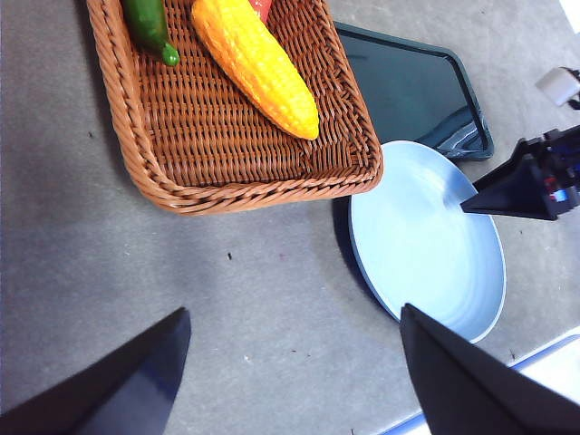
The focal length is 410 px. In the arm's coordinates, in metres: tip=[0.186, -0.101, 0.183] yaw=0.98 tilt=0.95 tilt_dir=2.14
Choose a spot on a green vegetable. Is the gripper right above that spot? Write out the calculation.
Green vegetable: pixel (149, 26)
Spot straight below the gripper: (167, 379)
Gap right in the image ≈ -0.056 m
Gap up in the image ≈ 0.219 m
Image right, in the arm's axes = (cos(yaw), sin(yaw)) = (cos(0.98), sin(0.98)) = (0.557, 0.830)
Image up, in the arm's axes = (-sin(yaw), cos(yaw)) = (-0.830, 0.557)
Move = gap right * image right + gap up * image up = -0.056 * (0.557, 0.830) + 0.219 * (-0.830, 0.557) = (-0.213, 0.076) m
Target = tip + move = (0.186, -0.101) + (-0.213, 0.076) = (-0.027, -0.025) m
Length of the move = sqrt((-0.213)^2 + 0.076^2) = 0.226 m
Lined up (within 0.02 m)? 0.226 >= 0.02, so no
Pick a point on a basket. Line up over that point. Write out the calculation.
Basket: pixel (264, 185)
Spot straight below the gripper: (167, 379)
Gap right in the image ≈ 0.028 m
Gap up in the image ≈ 0.108 m
Image right, in the arm's axes = (cos(yaw), sin(yaw)) = (cos(0.98), sin(0.98)) = (0.557, 0.830)
Image up, in the arm's axes = (-sin(yaw), cos(yaw)) = (-0.830, 0.557)
Move = gap right * image right + gap up * image up = 0.028 * (0.557, 0.830) + 0.108 * (-0.830, 0.557) = (-0.074, 0.083) m
Target = tip + move = (0.186, -0.101) + (-0.074, 0.083) = (0.112, -0.018) m
Length of the move = sqrt((-0.074)^2 + 0.083^2) = 0.111 m
Lined up to begin with (within 0.02 m)? 0.111 >= 0.02, so no
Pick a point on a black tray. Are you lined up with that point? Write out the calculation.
Black tray: pixel (407, 86)
Spot straight below the gripper: (167, 379)
Gap right in the image ≈ 0.232 m
Gap up in the image ≈ 0.338 m
Image right, in the arm's axes = (cos(yaw), sin(yaw)) = (cos(0.98), sin(0.98)) = (0.557, 0.830)
Image up, in the arm's axes = (-sin(yaw), cos(yaw)) = (-0.830, 0.557)
Move = gap right * image right + gap up * image up = 0.232 * (0.557, 0.830) + 0.338 * (-0.830, 0.557) = (-0.151, 0.381) m
Target = tip + move = (0.186, -0.101) + (-0.151, 0.381) = (0.035, 0.280) m
Length of the move = sqrt((-0.151)^2 + 0.381^2) = 0.410 m
Lined up (within 0.02 m)? 0.410 >= 0.02, so no
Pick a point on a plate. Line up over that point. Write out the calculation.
Plate: pixel (426, 245)
Spot straight below the gripper: (167, 379)
Gap right in the image ≈ 0.238 m
Gap up in the image ≈ 0.138 m
Image right, in the arm's axes = (cos(yaw), sin(yaw)) = (cos(0.98), sin(0.98)) = (0.557, 0.830)
Image up, in the arm's axes = (-sin(yaw), cos(yaw)) = (-0.830, 0.557)
Move = gap right * image right + gap up * image up = 0.238 * (0.557, 0.830) + 0.138 * (-0.830, 0.557) = (0.018, 0.274) m
Target = tip + move = (0.186, -0.101) + (0.018, 0.274) = (0.204, 0.173) m
Length of the move = sqrt(0.018^2 + 0.274^2) = 0.275 m
Lined up to begin with (within 0.02 m)? 0.275 >= 0.02, so no
